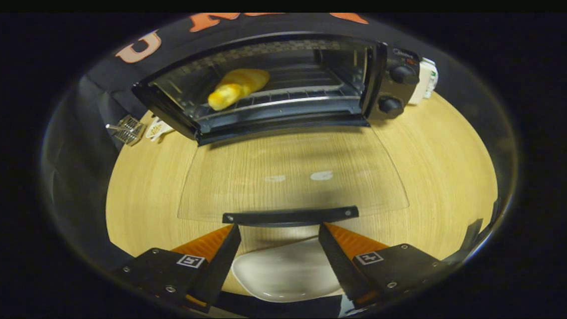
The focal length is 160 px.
<question>The spot at (x=338, y=158) to the empty white plate at (x=286, y=275), how far?</question>
<answer>~20.1 centimetres</answer>
<question>Which object lies further away from the lens, the empty white plate at (x=286, y=275) or the spot at (x=247, y=158)?</question>
<answer>The spot at (x=247, y=158)</answer>
<question>Please report the distance between the lens and the spot at (x=301, y=232).</question>
<answer>~18.6 centimetres</answer>
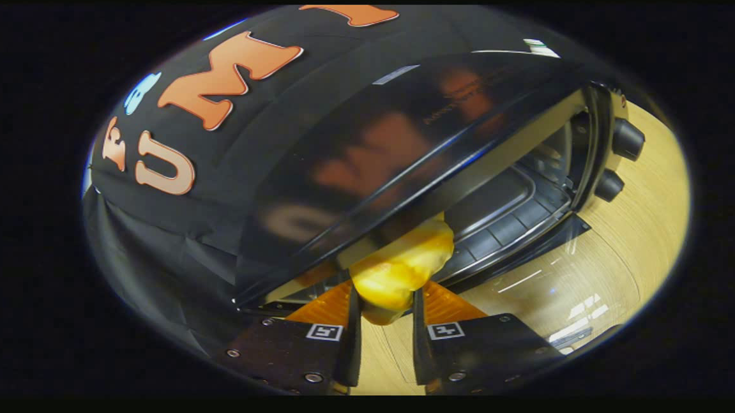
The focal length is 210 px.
<question>The spot at (x=329, y=269) to the yellow food at (x=401, y=267), how far?</question>
<answer>~3.8 centimetres</answer>
<question>Which object lies further away from the lens, the spot at (x=541, y=281) or the yellow food at (x=401, y=267)?</question>
<answer>The spot at (x=541, y=281)</answer>
<question>Please report the distance between the lens and the spot at (x=286, y=288).</question>
<answer>~11.4 centimetres</answer>
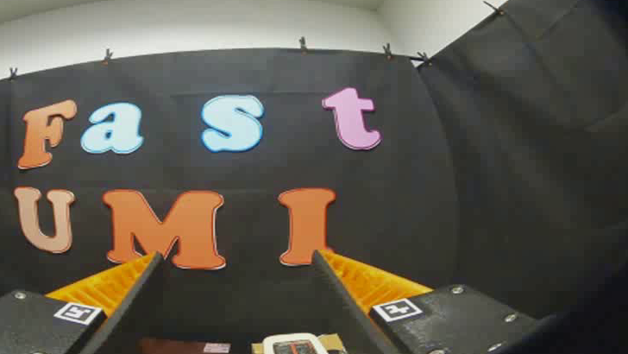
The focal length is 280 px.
<question>The spot at (x=11, y=88) to the spot at (x=472, y=83), how far?</question>
<answer>~208.5 centimetres</answer>
<question>Which object lies further away from the lens, the spot at (x=97, y=241) or the spot at (x=232, y=79)?</question>
<answer>The spot at (x=232, y=79)</answer>
<question>Please report the distance between the lens and the spot at (x=472, y=83).</question>
<answer>~103.1 centimetres</answer>
